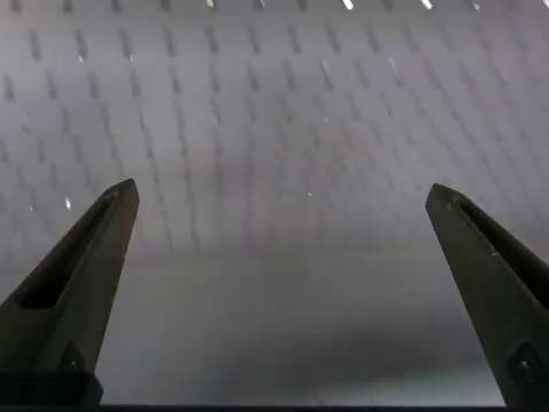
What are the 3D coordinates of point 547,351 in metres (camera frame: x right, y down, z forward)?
(0.055, 0.029, 0.078)

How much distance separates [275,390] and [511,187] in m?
0.309

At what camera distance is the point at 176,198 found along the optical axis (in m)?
0.347

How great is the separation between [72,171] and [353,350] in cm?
28.3

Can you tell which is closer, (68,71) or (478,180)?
(68,71)

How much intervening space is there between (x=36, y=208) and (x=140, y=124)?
0.133m

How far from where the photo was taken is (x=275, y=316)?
1.121 ft

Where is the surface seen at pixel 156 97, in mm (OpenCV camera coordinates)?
(-89, -81, 280)

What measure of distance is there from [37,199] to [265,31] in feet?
0.793

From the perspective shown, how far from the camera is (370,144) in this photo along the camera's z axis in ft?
1.112

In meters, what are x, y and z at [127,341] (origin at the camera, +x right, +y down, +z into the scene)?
(-0.126, 0.116, 0.314)

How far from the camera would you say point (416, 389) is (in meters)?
0.301

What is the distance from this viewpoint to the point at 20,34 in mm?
236

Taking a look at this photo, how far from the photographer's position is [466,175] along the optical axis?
0.379 metres

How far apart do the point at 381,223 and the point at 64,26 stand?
330 millimetres

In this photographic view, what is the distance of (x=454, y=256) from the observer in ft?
0.378

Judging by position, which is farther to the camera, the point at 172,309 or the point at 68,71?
the point at 172,309

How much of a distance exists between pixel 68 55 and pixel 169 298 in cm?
21.5

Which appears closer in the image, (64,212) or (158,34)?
(158,34)

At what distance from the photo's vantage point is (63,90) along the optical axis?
26.4 cm

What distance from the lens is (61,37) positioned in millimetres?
241
